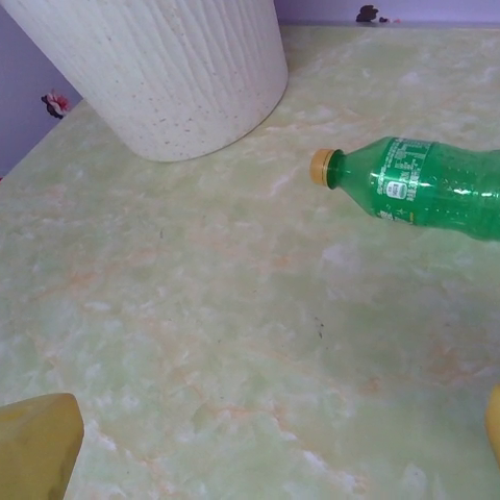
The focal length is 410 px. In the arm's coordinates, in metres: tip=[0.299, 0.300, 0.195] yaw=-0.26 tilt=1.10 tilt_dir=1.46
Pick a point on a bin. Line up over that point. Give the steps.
Bin: pixel (168, 73)
Going straight down, the gripper lands at: (372, 492)
Offset right in the picture ≈ -0.116 m
Offset up in the picture ≈ 0.311 m
Picture right, in the arm's axes = (cos(yaw), sin(yaw)) = (cos(-0.26), sin(-0.26)) = (0.966, -0.257)
Picture up, in the arm's axes = (-sin(yaw), cos(yaw)) = (0.257, 0.966)
Move = offset right · picture right + offset up · picture up = -0.116 · (0.966, -0.257) + 0.311 · (0.257, 0.966) = (-0.032, 0.330) m
Target = tip + move = (0.299, 0.300) + (-0.032, 0.330) = (0.267, 0.630) m
Length of the move = √((-0.032)² + 0.330²) = 0.332 m
Already lined up (within 0.02 m)? 0.332 ≥ 0.02, so no
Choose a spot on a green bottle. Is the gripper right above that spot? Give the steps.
Green bottle: pixel (439, 188)
Going straight down, the gripper lands at: (372, 492)
Offset right in the picture ≈ 0.075 m
Offset up in the picture ≈ 0.162 m
Picture right, in the arm's axes = (cos(yaw), sin(yaw)) = (cos(-0.26), sin(-0.26)) = (0.966, -0.257)
Picture up, in the arm's axes = (-sin(yaw), cos(yaw)) = (0.257, 0.966)
Move = offset right · picture right + offset up · picture up = 0.075 · (0.966, -0.257) + 0.162 · (0.257, 0.966) = (0.114, 0.137) m
Target = tip + move = (0.299, 0.300) + (0.114, 0.137) = (0.413, 0.437) m
Length of the move = √(0.114² + 0.137²) = 0.178 m
Lined up (within 0.02 m)? 0.178 ≥ 0.02, so no
